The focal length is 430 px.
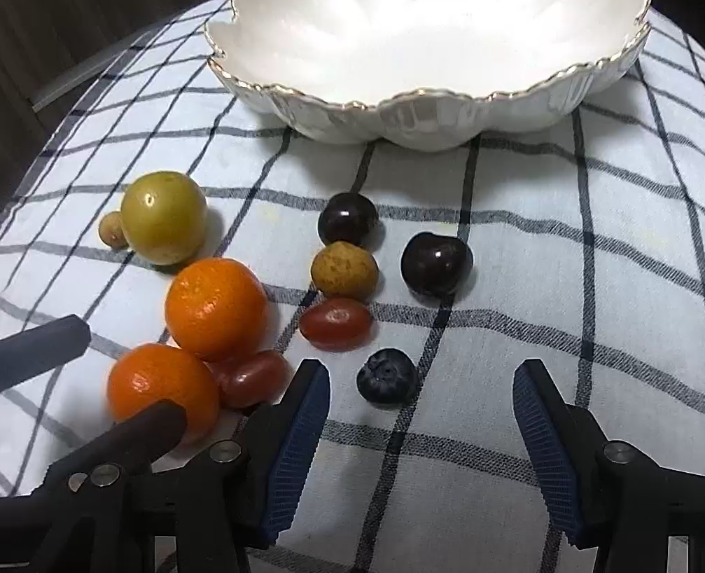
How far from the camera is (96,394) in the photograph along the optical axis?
0.191 m

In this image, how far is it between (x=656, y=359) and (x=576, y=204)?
8.4 centimetres

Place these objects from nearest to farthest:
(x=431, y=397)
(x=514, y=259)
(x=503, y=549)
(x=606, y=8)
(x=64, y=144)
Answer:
(x=503, y=549) < (x=431, y=397) < (x=514, y=259) < (x=606, y=8) < (x=64, y=144)

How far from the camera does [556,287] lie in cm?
16.6

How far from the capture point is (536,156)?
0.205 m

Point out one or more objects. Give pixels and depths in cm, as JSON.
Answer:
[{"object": "blueberry", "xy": [388, 376], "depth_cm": 15.4}, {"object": "tan round fruit", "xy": [344, 270], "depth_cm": 17.3}]

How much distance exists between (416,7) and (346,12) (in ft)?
0.194

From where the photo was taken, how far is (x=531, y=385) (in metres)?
0.101

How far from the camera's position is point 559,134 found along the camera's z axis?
20.9cm

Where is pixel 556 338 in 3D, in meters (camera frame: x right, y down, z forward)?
(0.079, 0.022, 0.155)

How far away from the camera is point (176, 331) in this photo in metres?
0.166

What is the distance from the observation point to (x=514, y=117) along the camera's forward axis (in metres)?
0.167

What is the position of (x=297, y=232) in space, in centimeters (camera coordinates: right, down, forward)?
(-2.8, -2.7, 21.6)

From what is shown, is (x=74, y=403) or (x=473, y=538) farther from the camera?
(x=74, y=403)

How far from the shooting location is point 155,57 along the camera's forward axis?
0.372 m

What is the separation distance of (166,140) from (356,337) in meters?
0.221

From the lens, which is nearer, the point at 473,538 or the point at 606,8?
the point at 473,538
